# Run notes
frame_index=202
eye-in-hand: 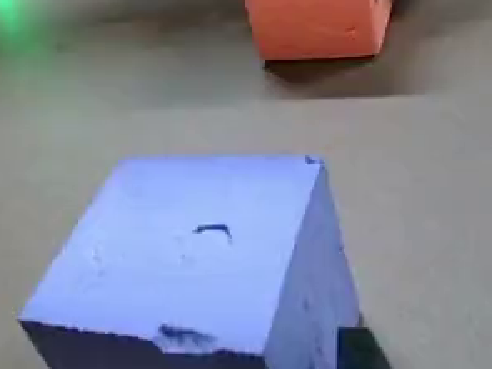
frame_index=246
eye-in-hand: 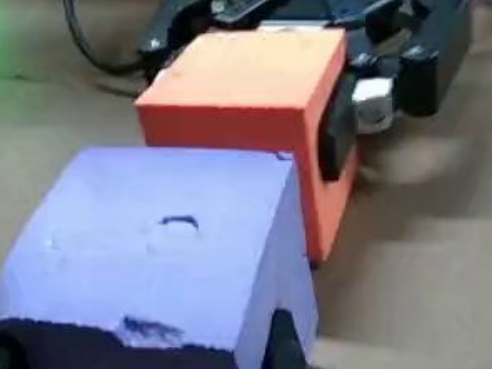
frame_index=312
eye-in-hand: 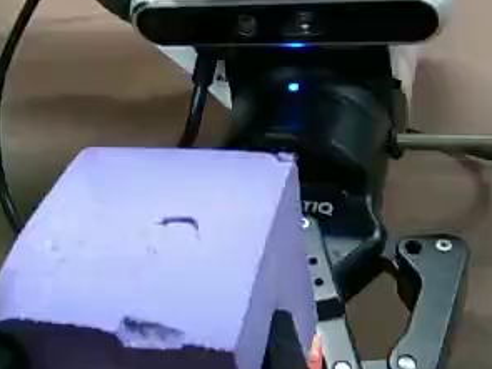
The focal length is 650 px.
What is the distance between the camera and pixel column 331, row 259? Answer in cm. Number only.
23.5
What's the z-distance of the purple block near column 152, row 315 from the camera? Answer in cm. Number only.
12.4
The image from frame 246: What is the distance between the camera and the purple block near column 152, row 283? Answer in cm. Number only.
12.7
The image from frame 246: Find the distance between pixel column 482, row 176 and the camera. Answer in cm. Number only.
25.4
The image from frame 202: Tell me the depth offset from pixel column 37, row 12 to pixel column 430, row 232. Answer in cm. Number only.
-26.7
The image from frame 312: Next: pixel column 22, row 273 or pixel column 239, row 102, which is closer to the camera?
pixel column 22, row 273
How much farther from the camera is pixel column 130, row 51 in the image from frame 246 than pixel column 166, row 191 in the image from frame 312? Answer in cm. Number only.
26.2
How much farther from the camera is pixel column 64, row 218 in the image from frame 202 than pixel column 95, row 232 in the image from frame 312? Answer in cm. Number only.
13.0
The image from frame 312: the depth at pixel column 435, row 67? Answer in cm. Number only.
43.7
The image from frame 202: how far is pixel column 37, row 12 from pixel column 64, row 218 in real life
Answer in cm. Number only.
27.5
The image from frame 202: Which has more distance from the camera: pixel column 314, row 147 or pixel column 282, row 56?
pixel column 282, row 56
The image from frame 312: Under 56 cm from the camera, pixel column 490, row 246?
yep
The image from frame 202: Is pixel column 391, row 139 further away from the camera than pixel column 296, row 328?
yep
